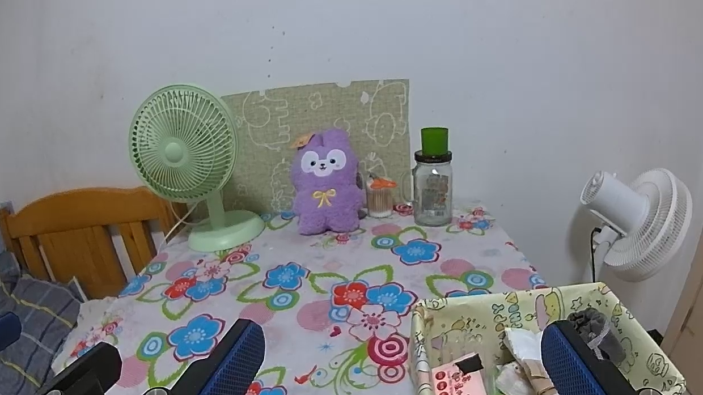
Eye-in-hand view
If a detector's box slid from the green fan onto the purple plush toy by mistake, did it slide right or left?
right
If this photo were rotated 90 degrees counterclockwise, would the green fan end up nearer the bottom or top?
bottom
